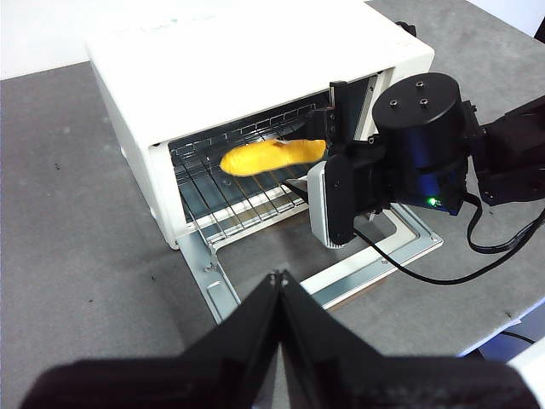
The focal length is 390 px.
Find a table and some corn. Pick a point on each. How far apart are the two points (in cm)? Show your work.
Table: pixel (77, 256), depth ≈ 49.1 cm
Corn: pixel (272, 157), depth ≈ 45.4 cm
Difference across the image ≈ 27.6 cm
Depth difference = 49.1 − 45.4 = 3.7 cm
Distance = √(difference across the image² + depth difference²) = √(27.6² + 3.7²) = 27.8 cm
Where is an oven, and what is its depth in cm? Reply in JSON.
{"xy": [255, 51], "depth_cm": 42.7}
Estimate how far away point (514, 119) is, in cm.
27.3
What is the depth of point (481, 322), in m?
0.46
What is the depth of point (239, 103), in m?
0.37
